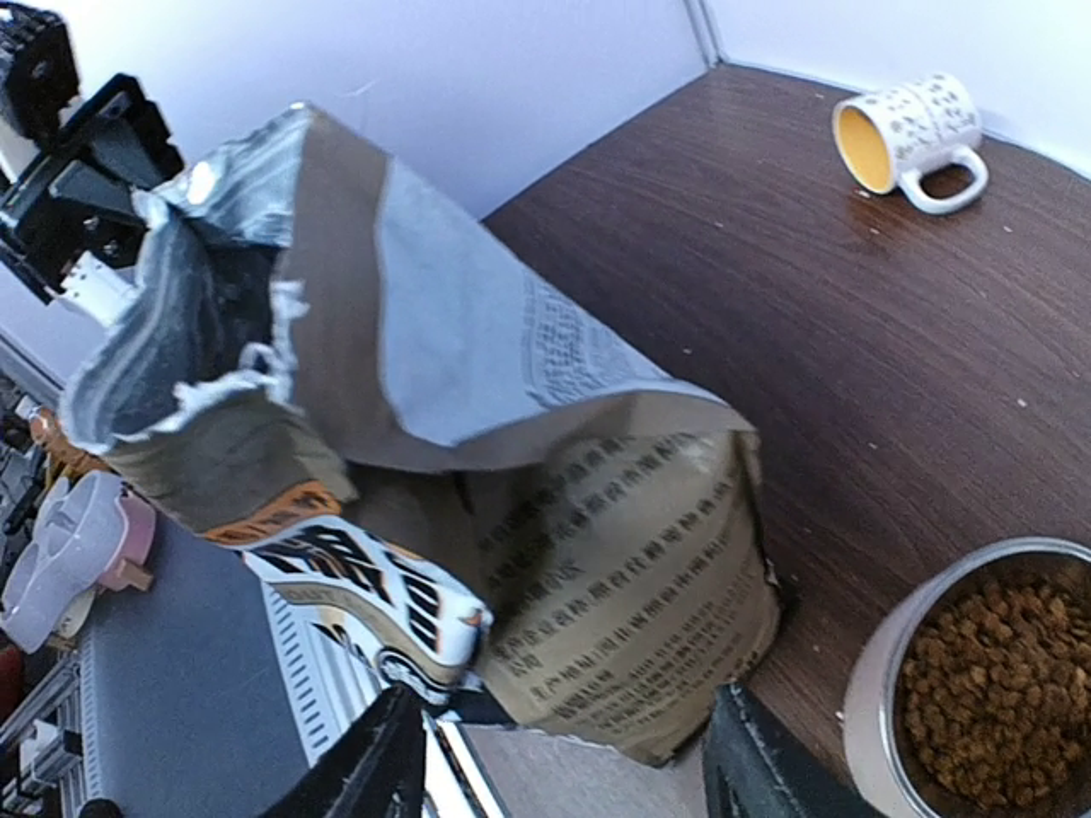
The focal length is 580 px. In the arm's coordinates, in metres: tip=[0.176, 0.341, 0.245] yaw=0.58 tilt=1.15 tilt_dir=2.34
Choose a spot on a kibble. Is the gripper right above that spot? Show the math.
Kibble: at (998, 673)
Going straight down, the gripper lands at: (733, 768)
Offset right in the picture ≈ 0.130 m
Offset up in the picture ≈ 0.008 m
Picture right, in the arm's axes = (cos(yaw), sin(yaw)) = (cos(0.58), sin(0.58)) = (0.836, 0.548)
Picture up, in the arm's axes = (-sin(yaw), cos(yaw)) = (-0.548, 0.836)
Move = offset right × picture right + offset up × picture up = 0.130 × (0.836, 0.548) + 0.008 × (-0.548, 0.836) = (0.104, 0.078) m
New position = tip + move = (0.176, 0.341) + (0.104, 0.078) = (0.280, 0.419) m
Distance to move = √(0.104² + 0.078²) = 0.130 m
Lined up (within 0.02 m)? 0.130 ≥ 0.02, so no
